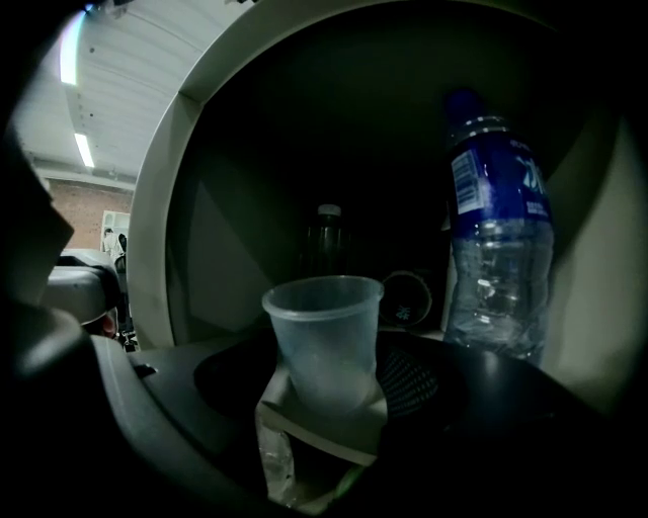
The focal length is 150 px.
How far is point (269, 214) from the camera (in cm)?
18.6
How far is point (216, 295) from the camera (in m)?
0.133
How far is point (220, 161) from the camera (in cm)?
12.0
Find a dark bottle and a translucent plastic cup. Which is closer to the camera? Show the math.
Dark bottle: at (325, 254), depth ≈ 22.8 cm
Translucent plastic cup: at (325, 319), depth ≈ 6.4 cm
Comparison: 6.4 < 22.8
Closer: translucent plastic cup
